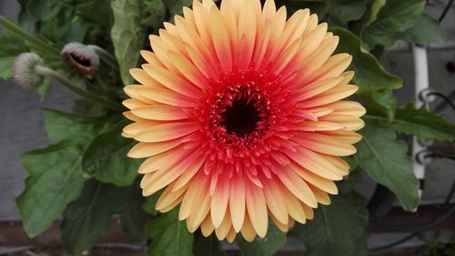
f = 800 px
The real width of the dark brown flower center is roughly 1.9 cm.
Comparing the white pipe with the flower bud @ 80,57, the object at greater depth is the white pipe.
Taking depth into account, the dark brown flower center @ 241,117 and the white pipe @ 419,88 are 13.8 cm apart.
In the real scene, the green stem @ 76,88 and the flower bud @ 80,57 are separated by 1.8 cm, point to point.
The distance between the lens and the green stem @ 76,88 is 39.2 cm.
